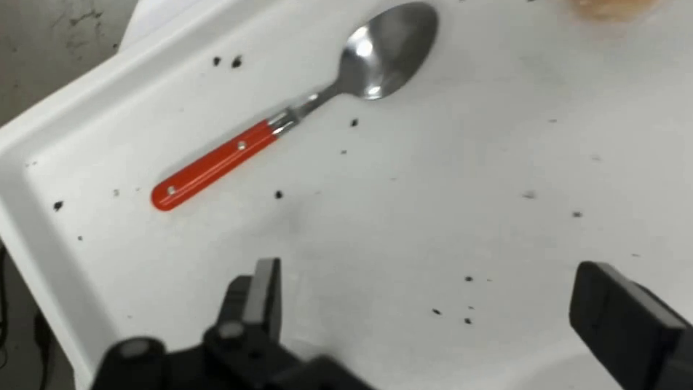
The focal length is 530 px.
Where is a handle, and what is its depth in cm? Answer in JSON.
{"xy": [209, 168], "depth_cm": 31.7}
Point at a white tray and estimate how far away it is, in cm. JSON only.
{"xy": [555, 108], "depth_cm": 29.8}
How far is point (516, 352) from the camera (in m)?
0.309
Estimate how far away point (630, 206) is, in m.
0.296
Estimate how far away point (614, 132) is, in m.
0.295
